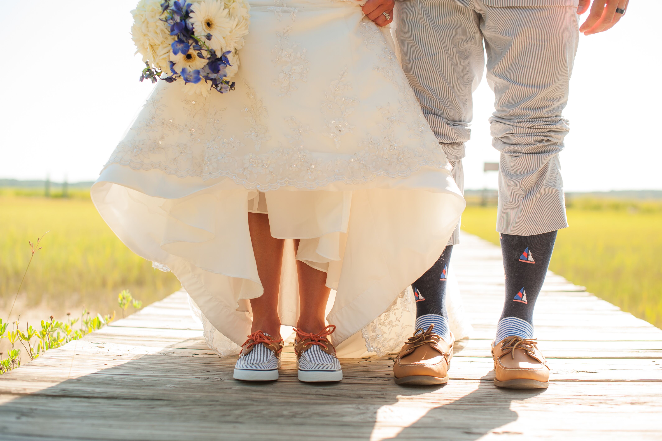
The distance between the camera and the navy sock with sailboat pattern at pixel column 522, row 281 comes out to 1142 mm.
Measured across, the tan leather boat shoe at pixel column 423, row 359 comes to 106 mm.
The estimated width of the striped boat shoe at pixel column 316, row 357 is 97 mm.
